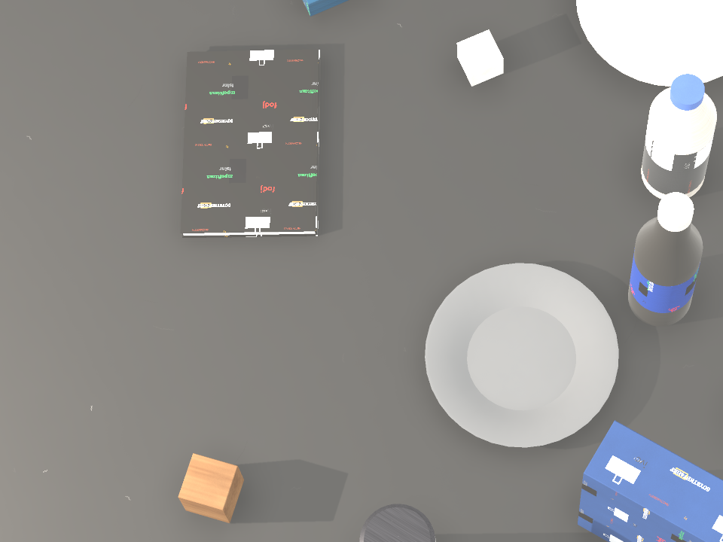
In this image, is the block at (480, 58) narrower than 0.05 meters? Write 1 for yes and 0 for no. 1
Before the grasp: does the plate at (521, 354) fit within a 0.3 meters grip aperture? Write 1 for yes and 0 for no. 1
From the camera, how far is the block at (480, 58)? Roughly 2.20 meters.
